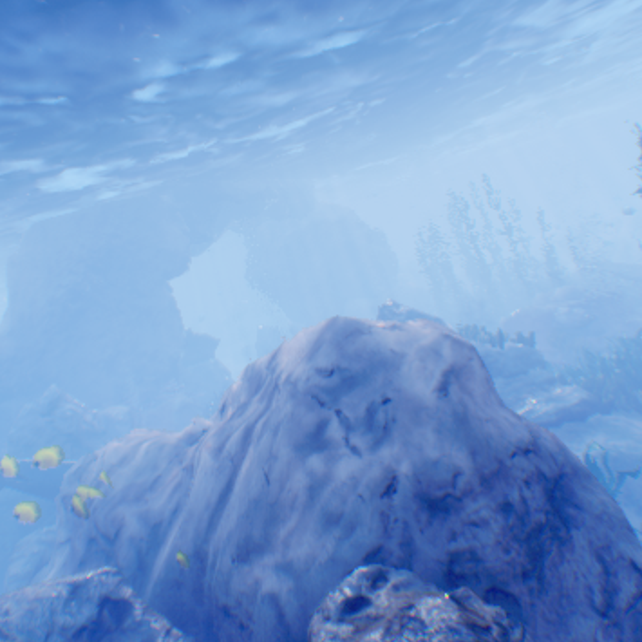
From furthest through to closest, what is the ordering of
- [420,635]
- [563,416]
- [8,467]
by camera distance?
1. [563,416]
2. [8,467]
3. [420,635]

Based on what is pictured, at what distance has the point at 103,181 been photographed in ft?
78.4

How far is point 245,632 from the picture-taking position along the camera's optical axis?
7329 mm

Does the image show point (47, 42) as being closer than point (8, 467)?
Yes

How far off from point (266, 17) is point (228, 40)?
1240 millimetres

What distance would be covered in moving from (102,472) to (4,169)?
39.4ft

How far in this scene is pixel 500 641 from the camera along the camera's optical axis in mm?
4823

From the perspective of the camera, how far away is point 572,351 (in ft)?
79.4

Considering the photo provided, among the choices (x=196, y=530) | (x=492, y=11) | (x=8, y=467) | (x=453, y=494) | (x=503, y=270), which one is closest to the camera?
(x=453, y=494)

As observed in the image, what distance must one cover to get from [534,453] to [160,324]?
86.7 ft

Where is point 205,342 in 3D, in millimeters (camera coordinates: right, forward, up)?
(-6965, 34280, -1056)

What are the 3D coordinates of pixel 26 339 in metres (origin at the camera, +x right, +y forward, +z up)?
(-13.72, 26.09, -0.73)

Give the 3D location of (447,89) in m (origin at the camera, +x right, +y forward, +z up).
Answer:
(6.20, 27.85, 11.57)

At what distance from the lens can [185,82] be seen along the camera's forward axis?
1562cm

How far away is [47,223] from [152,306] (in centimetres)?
693

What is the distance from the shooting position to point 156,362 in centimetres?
2979

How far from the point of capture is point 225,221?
37.5 meters

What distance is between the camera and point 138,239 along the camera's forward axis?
3016 cm

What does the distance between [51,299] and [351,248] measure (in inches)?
854

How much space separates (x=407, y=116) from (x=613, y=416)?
20823mm

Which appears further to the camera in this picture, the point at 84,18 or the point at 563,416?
the point at 563,416

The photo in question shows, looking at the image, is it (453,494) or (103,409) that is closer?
(453,494)

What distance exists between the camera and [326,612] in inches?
225
